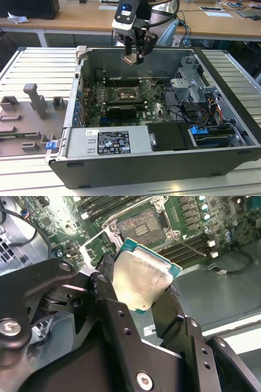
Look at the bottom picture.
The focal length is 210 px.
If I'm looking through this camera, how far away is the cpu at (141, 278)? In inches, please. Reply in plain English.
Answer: The cpu at (141, 278) sits 5.7 inches from the camera.
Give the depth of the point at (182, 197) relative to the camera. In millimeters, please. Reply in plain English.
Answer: The point at (182, 197) sits 278 millimeters from the camera.
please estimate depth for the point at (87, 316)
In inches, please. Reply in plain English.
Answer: From the viewpoint of this photo, the point at (87, 316) is 4.3 inches away.
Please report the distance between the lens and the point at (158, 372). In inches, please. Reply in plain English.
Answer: Looking through the camera, the point at (158, 372) is about 3.1 inches away.
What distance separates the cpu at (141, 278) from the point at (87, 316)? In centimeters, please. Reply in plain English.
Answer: The cpu at (141, 278) and the point at (87, 316) are 5.2 centimeters apart.
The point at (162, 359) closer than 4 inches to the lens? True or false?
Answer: true
